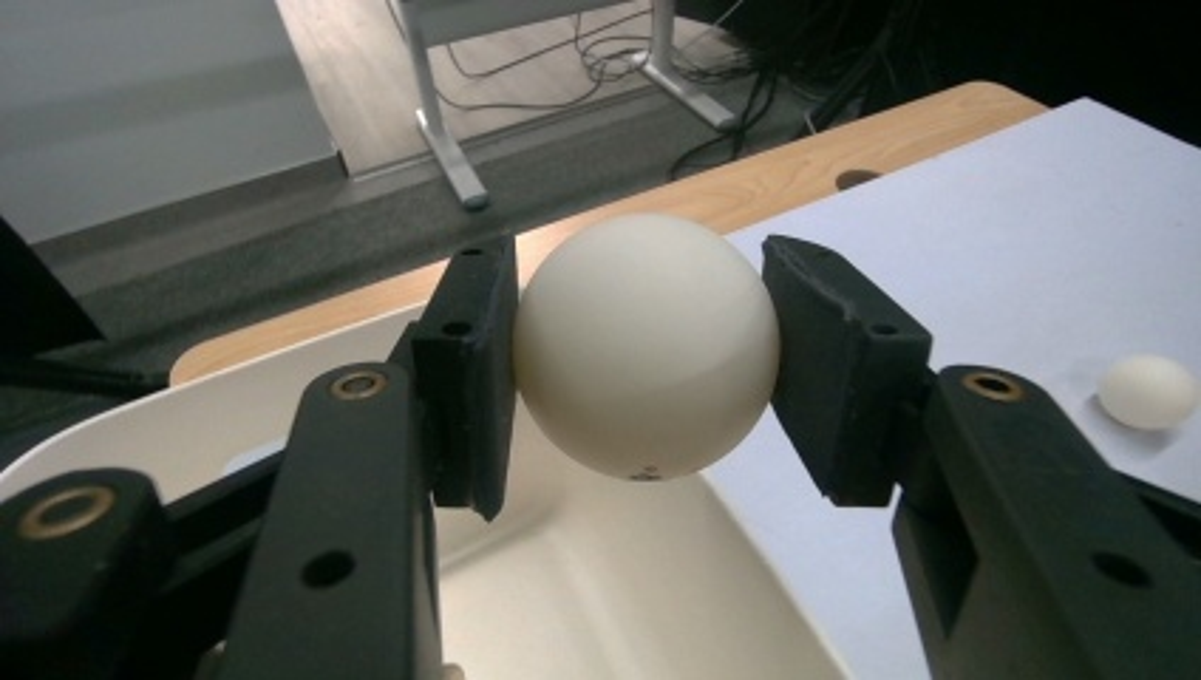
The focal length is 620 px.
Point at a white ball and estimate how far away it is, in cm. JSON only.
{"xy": [644, 332], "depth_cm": 9.9}
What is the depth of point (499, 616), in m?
0.279
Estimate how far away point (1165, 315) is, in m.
0.395
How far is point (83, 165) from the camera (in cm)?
150.7
